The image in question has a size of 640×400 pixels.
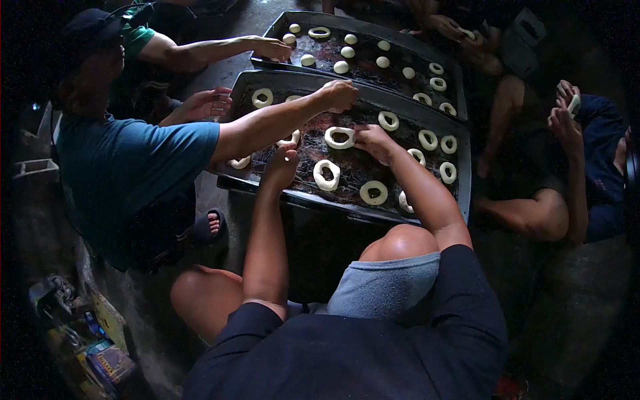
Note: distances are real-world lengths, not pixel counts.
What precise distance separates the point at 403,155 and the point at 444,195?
0.424 feet

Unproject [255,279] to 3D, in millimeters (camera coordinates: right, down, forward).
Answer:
(-132, 149, 343)

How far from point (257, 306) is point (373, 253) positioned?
0.771 feet

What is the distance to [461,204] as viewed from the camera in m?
0.57

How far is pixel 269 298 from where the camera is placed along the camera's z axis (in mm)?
338

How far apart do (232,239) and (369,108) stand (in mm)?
650

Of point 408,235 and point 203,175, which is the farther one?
point 203,175

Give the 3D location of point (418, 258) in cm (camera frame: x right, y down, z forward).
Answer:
(13.7, 8.9, 27.2)

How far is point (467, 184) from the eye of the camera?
559 mm

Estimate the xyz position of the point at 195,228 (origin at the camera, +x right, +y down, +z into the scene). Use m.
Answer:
(-0.448, 0.100, 0.595)

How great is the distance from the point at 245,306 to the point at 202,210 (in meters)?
0.49

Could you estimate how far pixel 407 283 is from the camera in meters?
0.28

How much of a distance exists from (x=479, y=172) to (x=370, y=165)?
486 millimetres

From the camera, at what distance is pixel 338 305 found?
0.41m

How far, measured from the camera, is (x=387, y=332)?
0.25 m

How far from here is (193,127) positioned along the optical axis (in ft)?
0.88

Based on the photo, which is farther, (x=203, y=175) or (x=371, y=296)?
(x=203, y=175)

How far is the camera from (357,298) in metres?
0.35

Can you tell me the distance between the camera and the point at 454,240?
30.9 centimetres

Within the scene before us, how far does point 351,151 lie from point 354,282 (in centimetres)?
37.0
